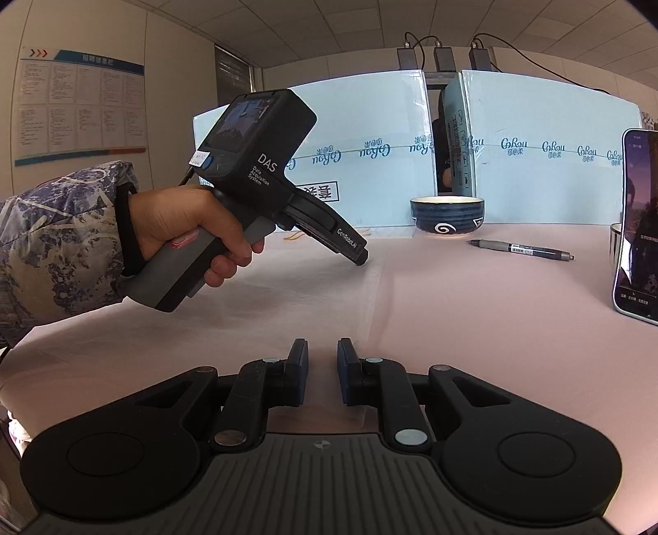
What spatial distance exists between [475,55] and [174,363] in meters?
0.738

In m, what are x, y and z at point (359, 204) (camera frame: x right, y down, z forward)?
(0.072, -0.127, 0.536)

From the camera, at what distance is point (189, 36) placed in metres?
2.216

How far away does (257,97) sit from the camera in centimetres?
18.3

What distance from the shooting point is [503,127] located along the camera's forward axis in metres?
0.418

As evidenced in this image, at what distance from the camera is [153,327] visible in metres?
0.203

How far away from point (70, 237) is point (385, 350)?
206 millimetres

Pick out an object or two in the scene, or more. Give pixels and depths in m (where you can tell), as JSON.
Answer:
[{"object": "shopping bag", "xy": [288, 301], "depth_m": 0.231}, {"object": "propped phone", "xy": [638, 226]}]

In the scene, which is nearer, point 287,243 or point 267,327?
point 267,327

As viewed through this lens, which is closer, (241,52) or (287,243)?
(287,243)

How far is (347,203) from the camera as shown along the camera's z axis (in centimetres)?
54.2

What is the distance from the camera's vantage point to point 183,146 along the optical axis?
244.3 centimetres

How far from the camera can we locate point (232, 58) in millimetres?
3147

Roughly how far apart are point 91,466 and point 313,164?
1.814 ft

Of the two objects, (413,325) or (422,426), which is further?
(413,325)

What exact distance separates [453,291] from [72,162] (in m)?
2.089

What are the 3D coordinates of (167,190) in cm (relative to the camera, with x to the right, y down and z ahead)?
(-10.4, -5.8, 18.7)

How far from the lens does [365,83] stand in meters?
0.454
